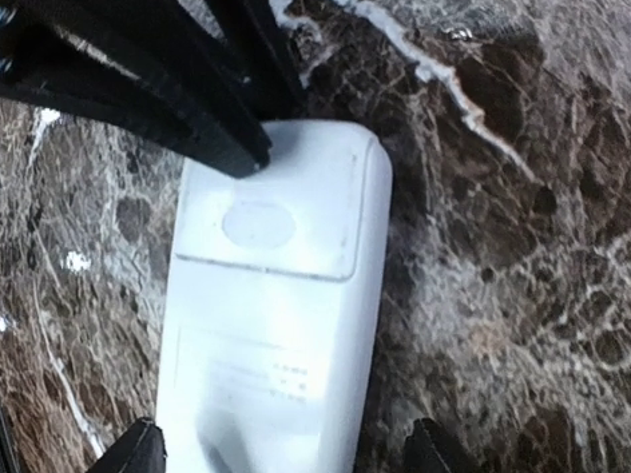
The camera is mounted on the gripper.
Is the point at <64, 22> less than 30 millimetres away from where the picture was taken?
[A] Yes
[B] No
[B] No
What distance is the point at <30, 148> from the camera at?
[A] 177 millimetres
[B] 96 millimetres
[A] 177 millimetres
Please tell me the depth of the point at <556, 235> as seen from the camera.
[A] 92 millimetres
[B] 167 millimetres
[A] 92 millimetres
